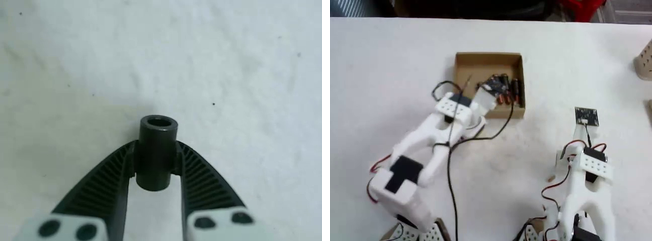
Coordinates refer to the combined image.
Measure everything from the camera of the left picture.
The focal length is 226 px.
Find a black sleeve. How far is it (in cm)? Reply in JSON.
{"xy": [157, 145], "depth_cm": 11.3}
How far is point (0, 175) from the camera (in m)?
0.133
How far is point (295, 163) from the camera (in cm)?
13.5
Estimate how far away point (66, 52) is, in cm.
12.1
